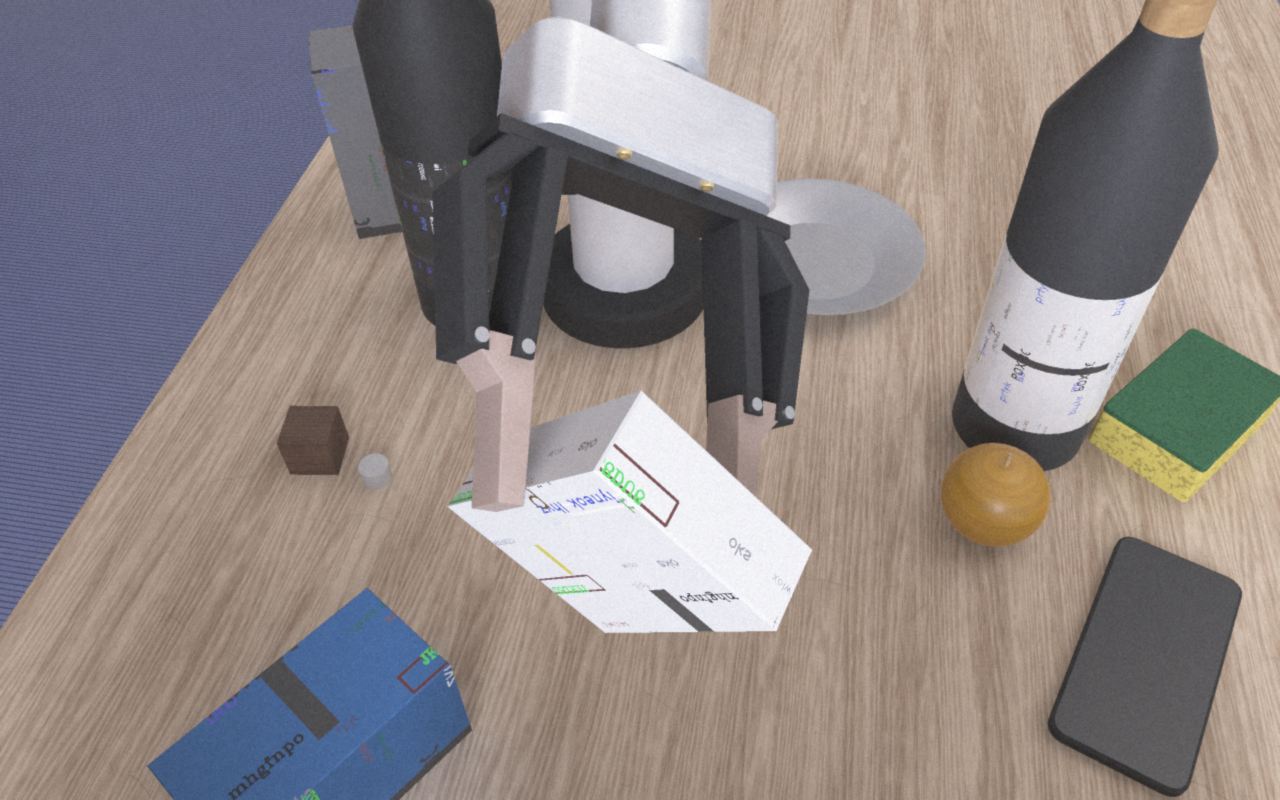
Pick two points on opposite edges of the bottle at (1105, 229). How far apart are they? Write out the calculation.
True size ≈ 8.6 cm
Edge pixels: (1020, 190), (1168, 259)
Apparent size = sqrt((1168 - 1020)^2 + (259 - 190)^2) = 163 px
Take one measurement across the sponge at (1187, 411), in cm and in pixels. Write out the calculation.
True size ≈ 7.7 cm
Edge pixels: (1145, 369), (1231, 454)
Apparent size = sqrt((1231 - 1145)^2 + (454 - 369)^2) = 121 px
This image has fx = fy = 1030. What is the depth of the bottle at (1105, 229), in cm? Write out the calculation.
Depth = focal length * true size / apparent size = 1030 * 8.6 / 163 = 54.3 cm
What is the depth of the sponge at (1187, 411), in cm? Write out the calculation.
Depth = focal length * true size / apparent size = 1030 * 7.7 / 121 = 65.5 cm
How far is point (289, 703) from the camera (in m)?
0.501
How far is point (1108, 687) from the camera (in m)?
0.572
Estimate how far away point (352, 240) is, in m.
0.859
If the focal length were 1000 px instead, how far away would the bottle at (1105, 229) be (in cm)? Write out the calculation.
Depth = focal length * true size / apparent size = 1000 * 8.6 / 163 = 52.8 cm
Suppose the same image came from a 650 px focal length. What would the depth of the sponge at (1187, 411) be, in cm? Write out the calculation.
Depth = focal length * true size / apparent size = 650 * 7.7 / 121 = 41.4 cm
